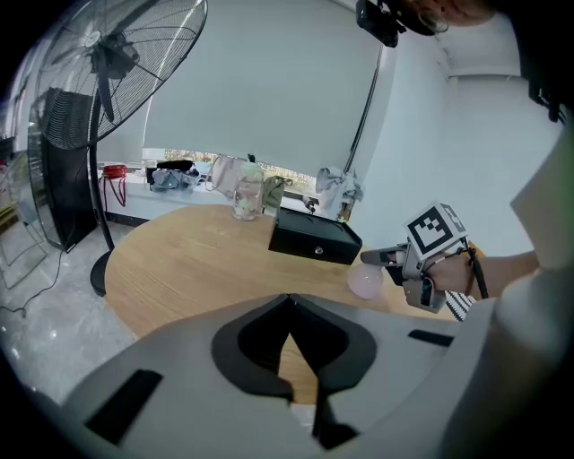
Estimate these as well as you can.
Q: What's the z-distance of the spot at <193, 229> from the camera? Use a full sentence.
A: From the viewpoint of this photo, the spot at <193, 229> is 32.0 cm away.
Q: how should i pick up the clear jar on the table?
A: grip its sides gently and keep it upright
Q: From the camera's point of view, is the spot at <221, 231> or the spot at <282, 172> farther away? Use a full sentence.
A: Comparing the spot at <221, 231> and the spot at <282, 172>, the more distant object is the spot at <282, 172>.
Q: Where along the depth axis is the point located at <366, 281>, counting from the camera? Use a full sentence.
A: In this image, the depth of the point located at <366, 281> is roughly 25.2 cm.
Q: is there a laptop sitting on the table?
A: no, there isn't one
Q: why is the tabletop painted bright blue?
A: it isn't blue, the tabletop is a light wood colour.
